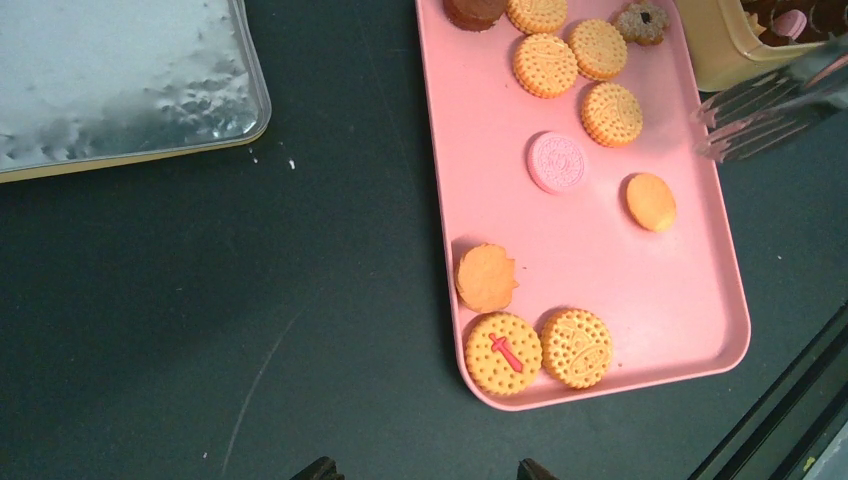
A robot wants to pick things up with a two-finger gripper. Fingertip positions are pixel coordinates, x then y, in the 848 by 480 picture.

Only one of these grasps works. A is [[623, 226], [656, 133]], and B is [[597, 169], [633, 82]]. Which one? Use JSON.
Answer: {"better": "B", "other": "misses"}

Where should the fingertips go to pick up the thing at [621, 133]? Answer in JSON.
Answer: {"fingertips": [[568, 131], [646, 114]]}

